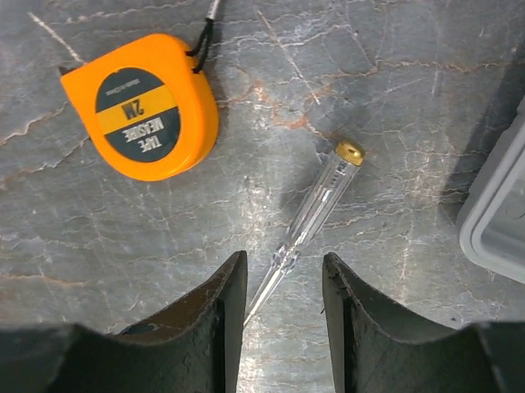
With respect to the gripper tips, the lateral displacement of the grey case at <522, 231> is 105 mm to the right.
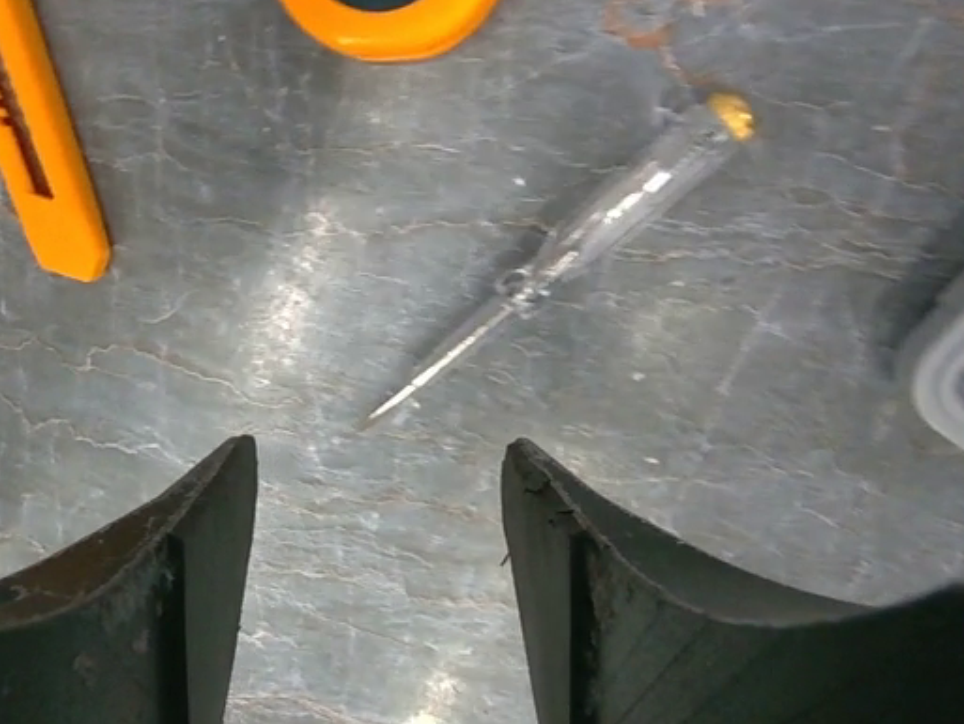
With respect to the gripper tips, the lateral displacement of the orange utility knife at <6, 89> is 106 mm to the left.
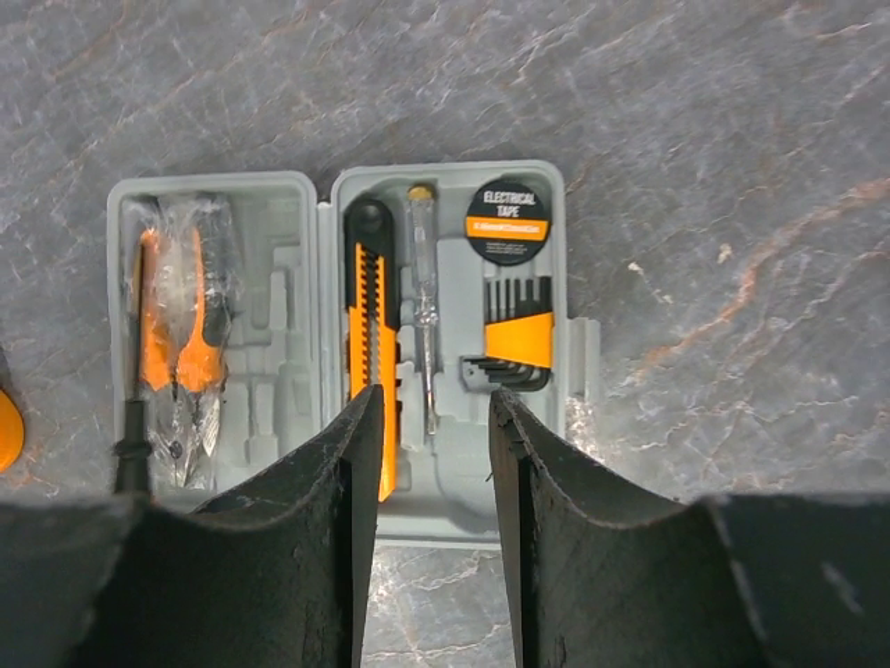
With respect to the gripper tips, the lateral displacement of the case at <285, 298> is 82 mm to the left.
